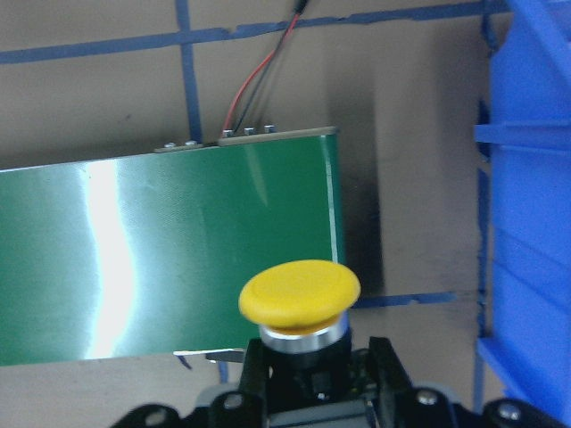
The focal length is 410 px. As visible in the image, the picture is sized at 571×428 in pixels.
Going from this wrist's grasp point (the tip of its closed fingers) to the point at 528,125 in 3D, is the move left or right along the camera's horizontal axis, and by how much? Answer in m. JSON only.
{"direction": "right", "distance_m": 0.140}

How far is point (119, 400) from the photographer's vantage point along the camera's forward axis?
0.403 m

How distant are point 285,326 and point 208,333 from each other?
7.44 inches

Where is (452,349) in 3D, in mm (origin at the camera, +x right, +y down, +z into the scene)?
(151, 124, 380)

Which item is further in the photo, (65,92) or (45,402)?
(45,402)

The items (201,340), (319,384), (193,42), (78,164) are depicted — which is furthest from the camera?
(193,42)

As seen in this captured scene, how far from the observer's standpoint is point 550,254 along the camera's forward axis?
26.4cm

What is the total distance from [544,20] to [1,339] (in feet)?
1.409

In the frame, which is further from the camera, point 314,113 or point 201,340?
point 314,113

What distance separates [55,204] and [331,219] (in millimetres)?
194

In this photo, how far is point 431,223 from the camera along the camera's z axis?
0.356m

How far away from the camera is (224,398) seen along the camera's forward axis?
0.370 ft

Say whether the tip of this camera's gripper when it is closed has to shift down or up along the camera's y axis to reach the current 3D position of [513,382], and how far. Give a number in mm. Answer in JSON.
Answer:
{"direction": "down", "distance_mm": 70}

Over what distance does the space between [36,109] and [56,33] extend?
64mm

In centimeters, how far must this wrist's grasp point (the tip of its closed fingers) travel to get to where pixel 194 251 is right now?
16.0

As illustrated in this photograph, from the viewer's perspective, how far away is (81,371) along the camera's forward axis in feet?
1.304

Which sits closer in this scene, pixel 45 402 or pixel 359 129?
pixel 359 129

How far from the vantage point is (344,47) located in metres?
0.328

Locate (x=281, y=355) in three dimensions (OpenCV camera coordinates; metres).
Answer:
(-0.002, 0.046, 0.135)

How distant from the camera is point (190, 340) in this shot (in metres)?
0.308

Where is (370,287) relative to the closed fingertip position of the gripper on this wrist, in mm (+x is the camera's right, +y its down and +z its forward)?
(62, 8, 209)

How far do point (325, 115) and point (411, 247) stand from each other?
13.6 cm

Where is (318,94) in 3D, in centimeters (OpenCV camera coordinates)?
(2.6, -9.7, 33.6)

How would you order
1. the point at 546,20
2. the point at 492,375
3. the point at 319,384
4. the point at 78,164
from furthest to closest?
the point at 492,375, the point at 78,164, the point at 546,20, the point at 319,384

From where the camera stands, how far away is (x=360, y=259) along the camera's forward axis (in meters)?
0.364

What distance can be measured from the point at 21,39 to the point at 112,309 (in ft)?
0.761

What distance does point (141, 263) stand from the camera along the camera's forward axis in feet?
0.983
